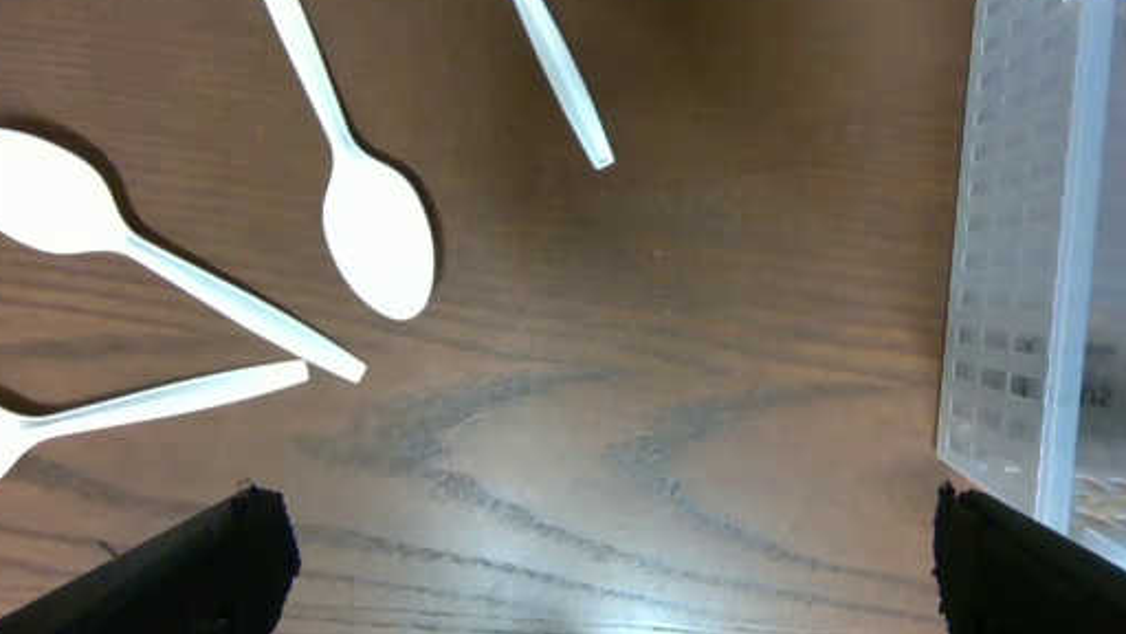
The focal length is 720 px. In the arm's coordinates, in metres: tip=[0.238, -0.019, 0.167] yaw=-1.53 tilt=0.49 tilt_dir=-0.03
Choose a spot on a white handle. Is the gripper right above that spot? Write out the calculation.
White handle: pixel (221, 296)
Where the gripper would land: (589, 377)
Error right in the image ≈ -0.142 m
Error up in the image ≈ 0.031 m
Image right, in the arm's axes = (cos(yaw), sin(yaw)) = (cos(-1.53), sin(-1.53)) = (0.041, -0.999)
Image up, in the arm's axes = (-sin(yaw), cos(yaw)) = (0.999, 0.041)
Move = error right × image right + error up × image up = -0.142 × (0.041, -0.999) + 0.031 × (0.999, 0.041) = (0.025, 0.143) m
Target = tip + move = (0.238, -0.019) + (0.025, 0.143) = (0.263, 0.124) m
Distance to move = √(0.025² + 0.143²) = 0.145 m
Lined up (within 0.02 m)? 0.145 ≥ 0.02, so no
